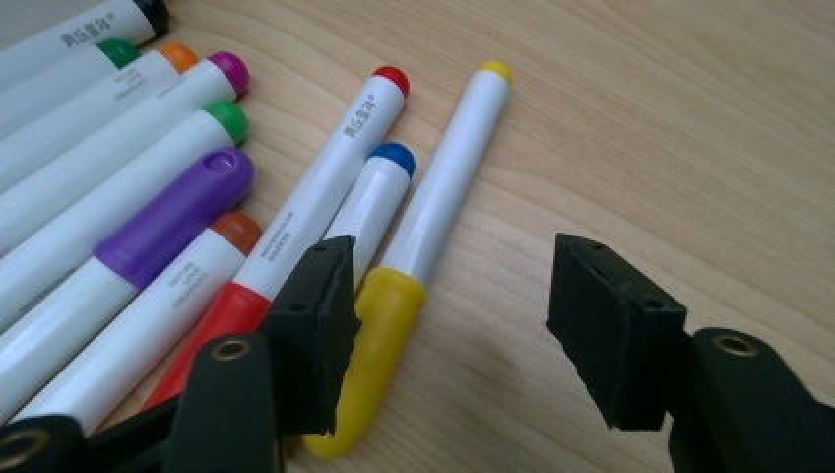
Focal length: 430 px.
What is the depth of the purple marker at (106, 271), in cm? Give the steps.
Actual span ~ 1.4 cm
Endpoints: (92, 256), (130, 296)
Apparent span = sqrt((130 - 92)**2 + (296 - 256)**2) = 55 px
Depth = focal length * actual span / apparent span = 430 * 1.4 / 55 = 10.9 cm
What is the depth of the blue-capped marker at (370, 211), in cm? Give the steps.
Actual span ~ 1.5 cm
Endpoints: (346, 199), (391, 222)
Apparent span = sqrt((391 - 346)**2 + (222 - 199)**2) = 51 px
Depth = focal length * actual span / apparent span = 430 * 1.5 / 51 = 12.6 cm
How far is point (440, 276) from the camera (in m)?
0.13
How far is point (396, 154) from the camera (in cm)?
13.0
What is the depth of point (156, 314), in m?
0.11
